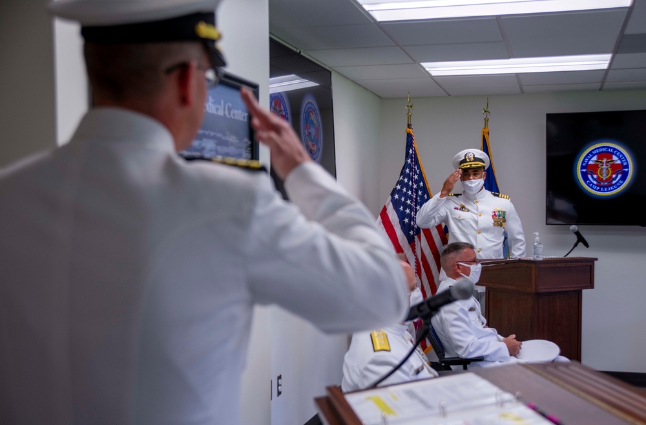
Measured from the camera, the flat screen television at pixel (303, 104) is 4.66 metres away.
